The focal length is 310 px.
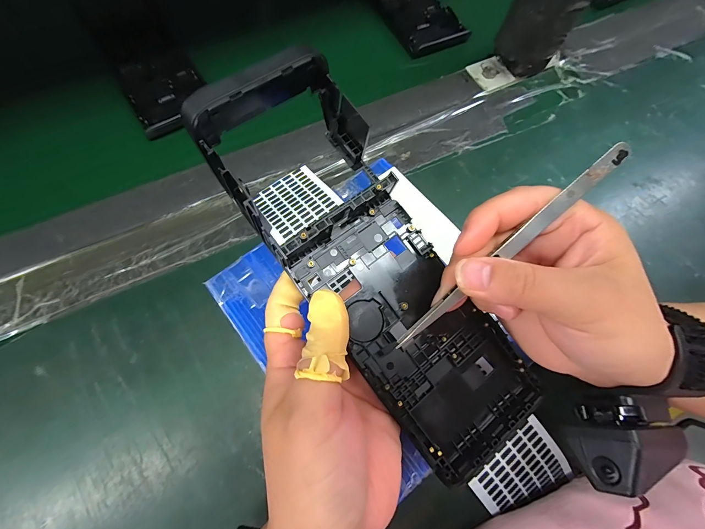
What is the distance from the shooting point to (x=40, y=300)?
23.5 centimetres

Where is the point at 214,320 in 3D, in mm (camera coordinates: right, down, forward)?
(-106, 43, 236)

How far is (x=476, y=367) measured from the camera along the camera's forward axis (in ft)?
0.562

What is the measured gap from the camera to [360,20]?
15.24 inches

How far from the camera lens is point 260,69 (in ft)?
0.451

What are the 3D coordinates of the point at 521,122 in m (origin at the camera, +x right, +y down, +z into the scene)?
(0.174, -0.147, 0.317)

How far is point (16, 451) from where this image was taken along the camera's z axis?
204mm

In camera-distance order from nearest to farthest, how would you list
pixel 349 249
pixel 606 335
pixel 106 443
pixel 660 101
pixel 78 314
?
pixel 606 335 < pixel 349 249 < pixel 106 443 < pixel 78 314 < pixel 660 101

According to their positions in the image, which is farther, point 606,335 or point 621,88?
point 621,88

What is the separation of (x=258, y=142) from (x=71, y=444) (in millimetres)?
272

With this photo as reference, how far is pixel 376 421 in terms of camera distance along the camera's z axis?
0.155 m

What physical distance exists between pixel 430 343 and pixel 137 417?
0.208 m

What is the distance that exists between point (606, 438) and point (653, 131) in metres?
0.342

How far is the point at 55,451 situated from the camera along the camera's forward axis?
8.05 inches

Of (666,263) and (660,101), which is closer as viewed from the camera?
(666,263)

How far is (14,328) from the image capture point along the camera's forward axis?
22.8 centimetres

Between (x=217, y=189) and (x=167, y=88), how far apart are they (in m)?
0.137

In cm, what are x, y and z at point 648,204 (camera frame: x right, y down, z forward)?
(28.2, -5.8, 29.3)

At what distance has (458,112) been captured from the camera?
0.315m

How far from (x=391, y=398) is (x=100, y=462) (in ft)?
0.665

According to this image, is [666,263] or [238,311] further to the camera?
[666,263]

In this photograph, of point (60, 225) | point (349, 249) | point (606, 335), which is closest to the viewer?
point (606, 335)

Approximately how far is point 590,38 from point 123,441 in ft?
1.974
